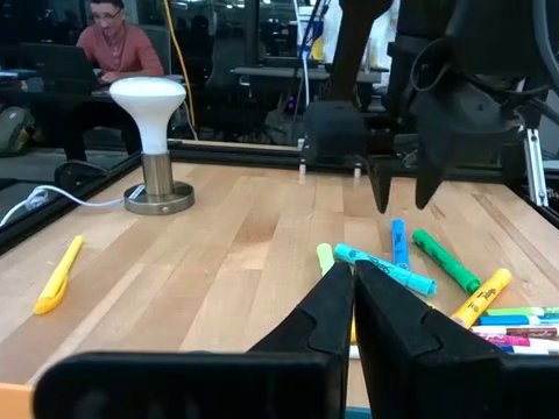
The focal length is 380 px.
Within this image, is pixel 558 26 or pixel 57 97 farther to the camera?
pixel 57 97

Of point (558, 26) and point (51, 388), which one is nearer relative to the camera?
point (51, 388)

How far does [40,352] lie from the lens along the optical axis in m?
0.319

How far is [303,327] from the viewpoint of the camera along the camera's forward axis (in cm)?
6.6

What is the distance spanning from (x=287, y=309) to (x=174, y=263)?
5.89 inches

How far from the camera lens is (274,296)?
1.264ft

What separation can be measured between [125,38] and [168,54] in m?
0.397

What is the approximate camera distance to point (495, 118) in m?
0.244

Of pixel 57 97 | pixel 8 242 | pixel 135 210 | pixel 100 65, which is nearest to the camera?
pixel 8 242

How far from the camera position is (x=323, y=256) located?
43.7 cm

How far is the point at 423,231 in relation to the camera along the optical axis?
0.486 metres

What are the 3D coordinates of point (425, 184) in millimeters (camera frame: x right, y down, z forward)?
(140, -24, 348)

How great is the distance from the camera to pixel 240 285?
40.2 centimetres

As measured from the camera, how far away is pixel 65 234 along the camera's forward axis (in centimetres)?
50.0

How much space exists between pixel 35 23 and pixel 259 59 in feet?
9.214

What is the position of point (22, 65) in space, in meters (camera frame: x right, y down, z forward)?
(-1.572, -0.886, 2.493)

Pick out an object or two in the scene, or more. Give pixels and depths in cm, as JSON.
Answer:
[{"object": "table", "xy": [257, 244], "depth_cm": 48.2}]

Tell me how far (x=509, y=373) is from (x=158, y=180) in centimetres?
58.0
